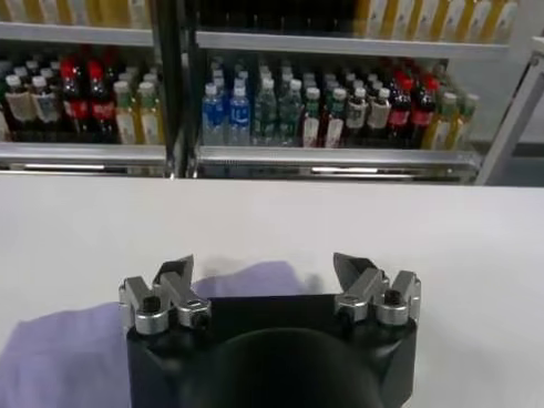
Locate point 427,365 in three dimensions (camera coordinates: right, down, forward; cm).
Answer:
(8.2, 8.6, 19.3)

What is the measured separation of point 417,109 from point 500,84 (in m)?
0.266

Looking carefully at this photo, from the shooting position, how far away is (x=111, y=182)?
0.297 meters

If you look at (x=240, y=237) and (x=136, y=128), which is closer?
(x=240, y=237)

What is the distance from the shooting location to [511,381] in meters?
0.189

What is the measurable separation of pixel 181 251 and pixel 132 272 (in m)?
0.033

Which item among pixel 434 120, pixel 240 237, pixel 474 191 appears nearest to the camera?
pixel 240 237

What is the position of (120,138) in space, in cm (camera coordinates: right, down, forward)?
(-46.9, -20.3, 113.5)

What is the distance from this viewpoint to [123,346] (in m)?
0.187

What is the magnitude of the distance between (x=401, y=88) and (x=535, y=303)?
3.269ft

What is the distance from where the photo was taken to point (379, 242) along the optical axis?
264mm

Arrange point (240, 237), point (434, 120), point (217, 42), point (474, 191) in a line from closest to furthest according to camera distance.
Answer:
point (240, 237)
point (474, 191)
point (217, 42)
point (434, 120)

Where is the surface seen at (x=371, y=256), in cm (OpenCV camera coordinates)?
(6.9, 3.6, 25.3)

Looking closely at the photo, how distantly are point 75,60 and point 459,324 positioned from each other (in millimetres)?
1211

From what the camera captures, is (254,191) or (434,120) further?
(434,120)

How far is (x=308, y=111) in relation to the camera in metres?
1.113

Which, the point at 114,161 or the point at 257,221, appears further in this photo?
the point at 114,161

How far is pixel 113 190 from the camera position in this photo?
289mm

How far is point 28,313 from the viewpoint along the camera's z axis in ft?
0.651

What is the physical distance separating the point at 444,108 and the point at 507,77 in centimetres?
19.5

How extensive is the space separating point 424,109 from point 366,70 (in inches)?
9.85

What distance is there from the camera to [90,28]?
0.926m

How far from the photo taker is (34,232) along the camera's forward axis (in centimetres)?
24.6
